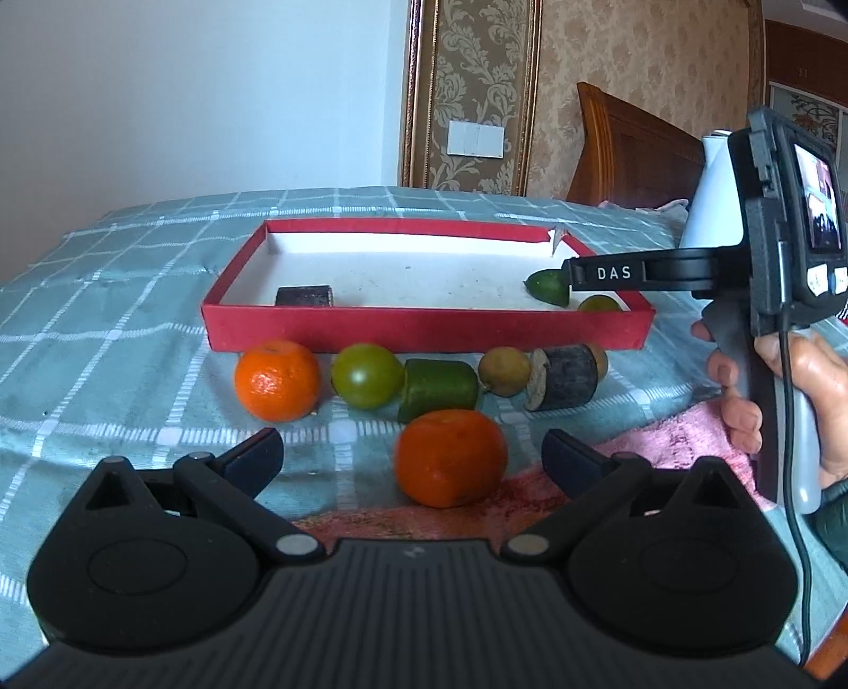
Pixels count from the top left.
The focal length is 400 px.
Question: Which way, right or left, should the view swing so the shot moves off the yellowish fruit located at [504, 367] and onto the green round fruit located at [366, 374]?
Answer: left

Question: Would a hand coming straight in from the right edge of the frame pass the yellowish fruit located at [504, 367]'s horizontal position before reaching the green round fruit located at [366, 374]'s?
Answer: yes

